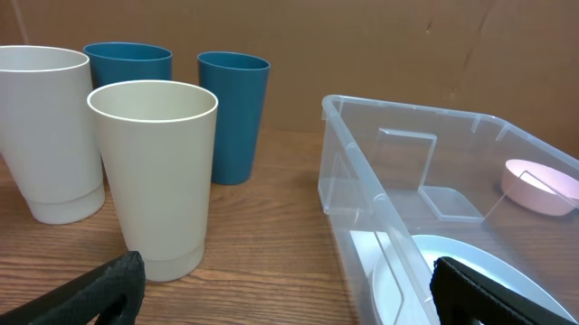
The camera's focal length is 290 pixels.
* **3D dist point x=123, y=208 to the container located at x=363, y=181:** 0.190 m
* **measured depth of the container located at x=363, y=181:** 0.232 m
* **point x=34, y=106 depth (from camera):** 0.242 m
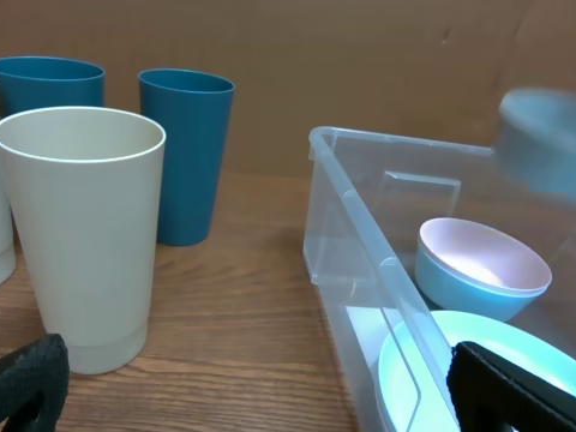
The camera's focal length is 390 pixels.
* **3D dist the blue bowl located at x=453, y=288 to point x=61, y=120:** 0.338 m
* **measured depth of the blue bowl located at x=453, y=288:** 0.358 m
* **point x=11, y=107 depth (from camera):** 0.295 m
